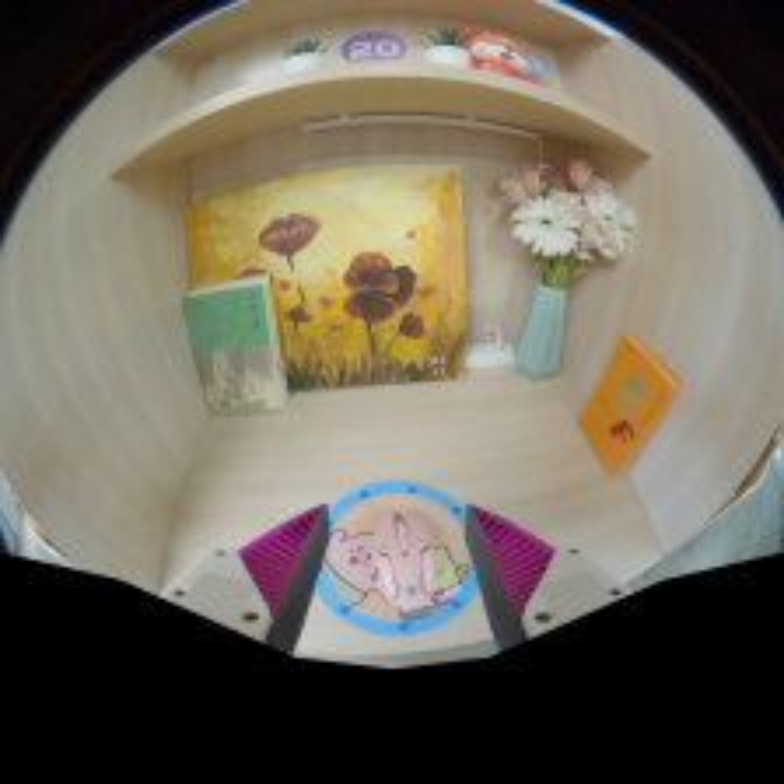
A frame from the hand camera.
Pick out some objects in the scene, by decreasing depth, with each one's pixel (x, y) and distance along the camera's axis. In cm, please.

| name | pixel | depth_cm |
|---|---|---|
| white power strip | [498, 351] | 61.6 |
| light blue vase | [540, 341] | 50.7 |
| yellow flower painting | [365, 267] | 47.4 |
| green book | [232, 327] | 46.7 |
| flower bouquet | [572, 218] | 33.9 |
| orange book | [635, 390] | 33.7 |

